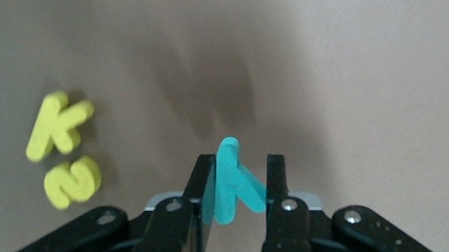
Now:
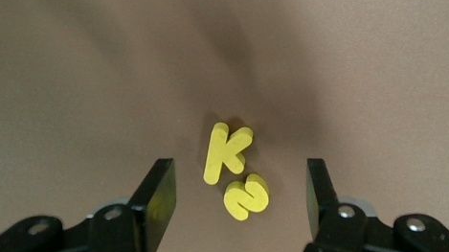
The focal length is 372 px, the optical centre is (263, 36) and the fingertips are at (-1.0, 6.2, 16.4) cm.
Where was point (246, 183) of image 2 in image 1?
[73, 165]
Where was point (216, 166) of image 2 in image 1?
[42, 140]
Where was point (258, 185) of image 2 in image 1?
[85, 169]
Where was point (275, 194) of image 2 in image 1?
[107, 183]
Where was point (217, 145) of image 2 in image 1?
[47, 116]
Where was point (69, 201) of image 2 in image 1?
out of view
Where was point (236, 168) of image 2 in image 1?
[64, 146]
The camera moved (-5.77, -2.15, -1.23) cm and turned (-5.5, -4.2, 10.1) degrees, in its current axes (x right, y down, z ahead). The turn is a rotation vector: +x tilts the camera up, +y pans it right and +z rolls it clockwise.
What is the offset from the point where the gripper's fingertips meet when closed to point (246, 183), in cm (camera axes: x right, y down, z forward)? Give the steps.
In image 1: (73, 165)
Lens distortion: small
Corrected for the turn = (73, 165) rotated by (5.5, 4.2, -10.1) degrees = (132, 150)
Disparity in x = 132 - 246 = -114 px
Pixels from centre = 132 - 263 = -131 px
Depth = (focal length × move right - pixels from centre × move ahead) / disparity = (372 × (-5.77) - (-131) × (-1.23)) / (-114) = (-2146.44 - 161.13) / (-114) = -2307.57 / (-114) = 20.2 cm
Right of the camera = (x - centre x) × depth / focal length = (246 - 263) × 20.2 / 372 = -0.9 cm
Down from the camera = (y - centre y) × depth / focal length = (183 - 36) × 20.2 / 372 = 8.0 cm
From the fingertips = (right, down, depth) - fingertips = (-0.9, 8.0, 20.2) - (-1.0, 6.2, 16.4) = (0.1, 1.8, 3.8) cm
If I closed now, would that point be between the fingertips? no
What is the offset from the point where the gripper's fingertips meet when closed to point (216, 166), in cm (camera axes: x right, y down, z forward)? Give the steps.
In image 1: (42, 140)
Lens distortion: small
Corrected for the turn = (42, 140) rotated by (5.5, 4.2, -10.1) degrees = (99, 132)
Disparity in x = 99 - 216 = -117 px
Pixels from centre = 99 - 263 = -164 px
Depth = (focal length × move right - pixels from centre × move ahead) / disparity = (372 × (-5.77) - (-164) × (-1.23)) / (-117) = (-2146.44 - 201.72) / (-117) = -2348.16 / (-117) = 20.1 cm
Right of the camera = (x - centre x) × depth / focal length = (216 - 263) × 20.1 / 372 = -2.5 cm
Down from the camera = (y - centre y) × depth / focal length = (166 - 36) × 20.1 / 372 = 7.0 cm
From the fingertips = (right, down, depth) - fingertips = (-2.5, 7.0, 20.1) - (-1.0, 6.2, 16.4) = (-1.5, 0.8, 3.7) cm
If I closed now, would that point be between the fingertips? no
